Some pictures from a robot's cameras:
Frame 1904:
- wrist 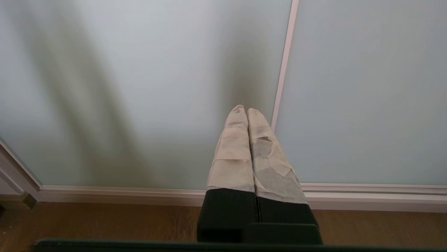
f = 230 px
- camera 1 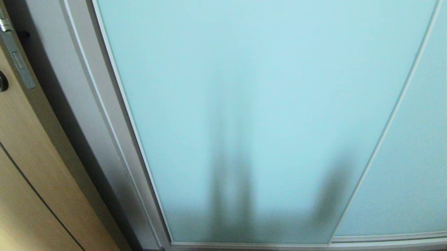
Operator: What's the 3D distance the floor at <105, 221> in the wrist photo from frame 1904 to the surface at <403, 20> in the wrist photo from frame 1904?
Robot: About 101.2 cm.
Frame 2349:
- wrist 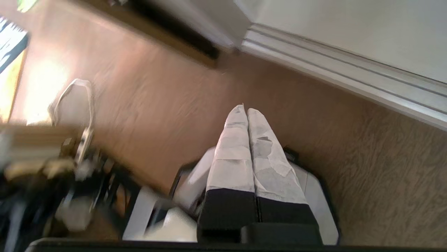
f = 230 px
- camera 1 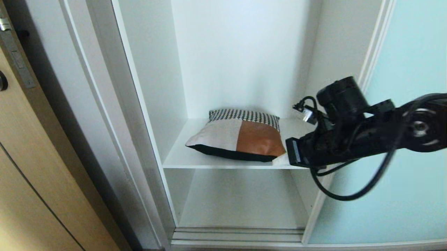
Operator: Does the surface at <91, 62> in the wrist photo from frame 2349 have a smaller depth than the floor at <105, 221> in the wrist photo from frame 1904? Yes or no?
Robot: No.
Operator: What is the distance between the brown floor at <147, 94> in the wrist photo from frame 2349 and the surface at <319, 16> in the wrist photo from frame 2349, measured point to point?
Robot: About 94.1 cm.
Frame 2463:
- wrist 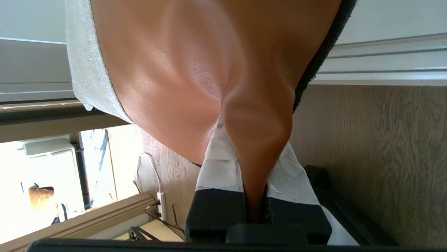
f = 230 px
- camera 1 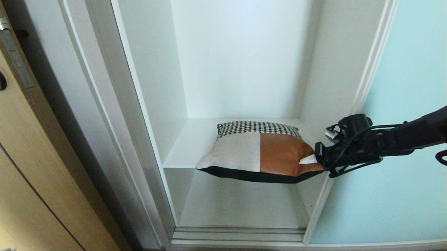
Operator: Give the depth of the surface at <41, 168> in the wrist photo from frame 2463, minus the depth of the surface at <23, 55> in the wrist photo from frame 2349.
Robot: 102.3 cm.
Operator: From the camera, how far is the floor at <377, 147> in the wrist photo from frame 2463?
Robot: About 64.2 cm.
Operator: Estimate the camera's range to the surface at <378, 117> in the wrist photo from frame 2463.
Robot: About 62.7 cm.
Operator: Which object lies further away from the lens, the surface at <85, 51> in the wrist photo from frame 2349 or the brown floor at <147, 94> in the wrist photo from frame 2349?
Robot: The surface at <85, 51> in the wrist photo from frame 2349.
